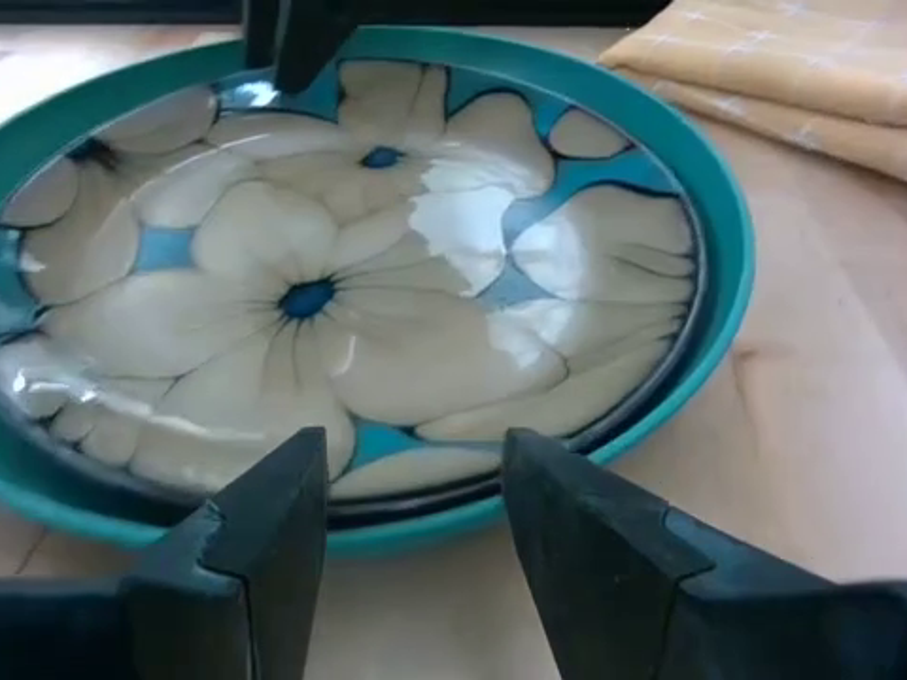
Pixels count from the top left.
Along the approach axis only, how far from the fingertips to the speckled plate at (414, 257) in meters? Leave out the unit.

0.098

